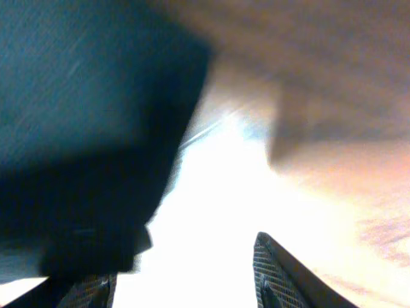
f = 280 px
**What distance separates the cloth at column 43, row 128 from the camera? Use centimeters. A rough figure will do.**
12 cm

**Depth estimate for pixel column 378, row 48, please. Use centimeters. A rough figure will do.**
9 cm

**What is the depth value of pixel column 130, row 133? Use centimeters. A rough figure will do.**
12 cm

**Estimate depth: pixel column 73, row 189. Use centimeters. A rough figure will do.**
12 cm

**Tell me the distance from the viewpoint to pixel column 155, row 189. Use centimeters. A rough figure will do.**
13 cm

